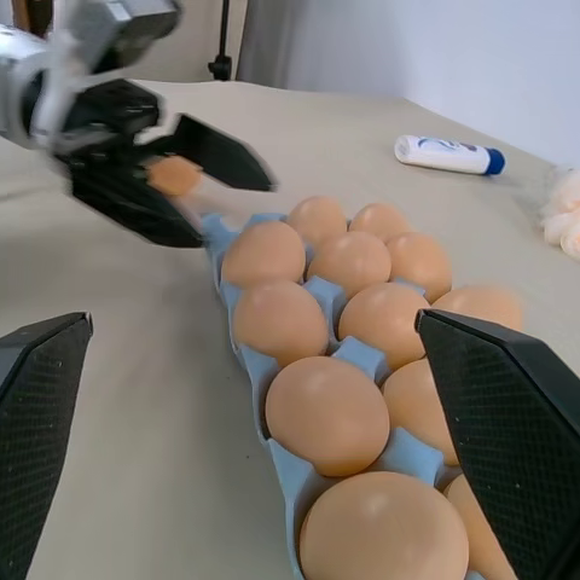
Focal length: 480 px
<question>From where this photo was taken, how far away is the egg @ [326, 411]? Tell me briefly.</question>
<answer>The camera sees the egg @ [326, 411] at a depth of 17.0 centimetres.</answer>
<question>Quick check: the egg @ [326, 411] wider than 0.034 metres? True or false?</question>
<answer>True</answer>
